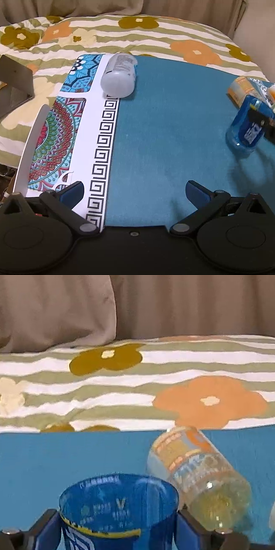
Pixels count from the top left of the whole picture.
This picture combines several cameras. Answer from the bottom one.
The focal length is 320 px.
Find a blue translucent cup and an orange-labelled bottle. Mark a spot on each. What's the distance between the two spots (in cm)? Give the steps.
Blue translucent cup: pixel (117, 542), depth ≈ 11.7 cm
Orange-labelled bottle: pixel (196, 474), depth ≈ 22.0 cm
Gap across the image ≈ 5.9 cm
Depth gap = 22.0 - 11.7 = 10.3 cm
Total distance = sqrt(gap across the image^2 + depth gap^2) = sqrt(5.9^2 + 10.3^2) = 11.9 cm
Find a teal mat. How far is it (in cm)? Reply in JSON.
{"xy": [34, 461], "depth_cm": 36.2}
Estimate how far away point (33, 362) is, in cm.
117.7
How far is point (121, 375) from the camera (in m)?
0.99
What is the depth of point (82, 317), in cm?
131.4
